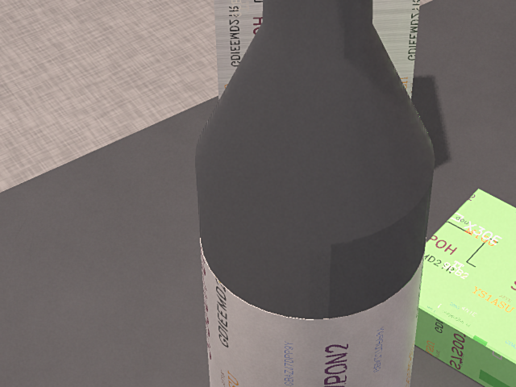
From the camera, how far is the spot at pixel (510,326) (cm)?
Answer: 56.9 cm
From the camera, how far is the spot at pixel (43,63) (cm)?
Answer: 212.0 cm
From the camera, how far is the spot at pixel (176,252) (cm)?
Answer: 63.9 cm
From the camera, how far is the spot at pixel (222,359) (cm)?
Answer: 45.8 cm
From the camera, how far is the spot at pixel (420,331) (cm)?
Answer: 58.7 cm
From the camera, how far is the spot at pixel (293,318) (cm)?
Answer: 41.7 cm
